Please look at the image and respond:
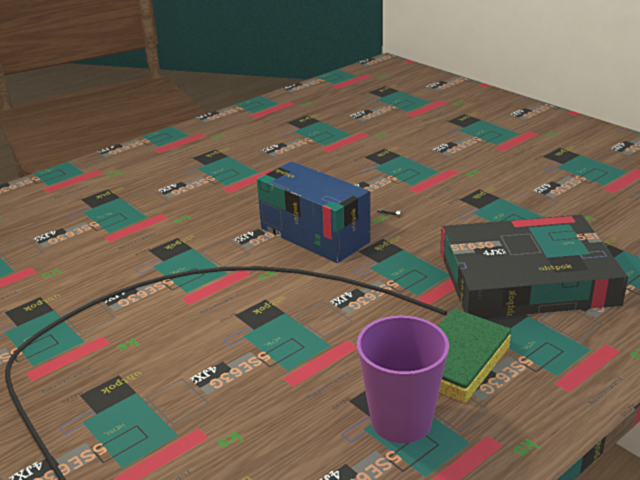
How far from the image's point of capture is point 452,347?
80.8cm

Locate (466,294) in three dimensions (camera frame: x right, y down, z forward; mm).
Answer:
(160, 60, 879)

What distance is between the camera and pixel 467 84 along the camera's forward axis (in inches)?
58.44

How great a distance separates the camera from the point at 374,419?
735 mm

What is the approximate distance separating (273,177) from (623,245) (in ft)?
1.47

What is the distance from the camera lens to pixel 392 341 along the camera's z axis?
29.52 inches

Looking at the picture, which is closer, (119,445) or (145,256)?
(119,445)

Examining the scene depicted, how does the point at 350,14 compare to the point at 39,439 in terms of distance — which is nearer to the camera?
the point at 39,439

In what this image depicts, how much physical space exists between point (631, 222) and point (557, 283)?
0.24 m

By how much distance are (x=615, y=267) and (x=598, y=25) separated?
0.54 meters

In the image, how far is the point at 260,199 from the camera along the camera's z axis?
3.421ft

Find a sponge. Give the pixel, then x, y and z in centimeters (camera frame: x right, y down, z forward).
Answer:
(470, 352), at (15.0, 11.2, 80.0)

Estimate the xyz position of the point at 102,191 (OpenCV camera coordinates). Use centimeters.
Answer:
(-32.0, -7.1, 118.0)

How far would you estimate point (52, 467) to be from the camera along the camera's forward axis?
2.364 feet

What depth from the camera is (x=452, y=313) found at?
2.806ft

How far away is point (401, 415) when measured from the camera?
0.71m

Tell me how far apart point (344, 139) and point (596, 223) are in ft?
1.42

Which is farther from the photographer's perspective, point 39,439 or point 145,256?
point 145,256
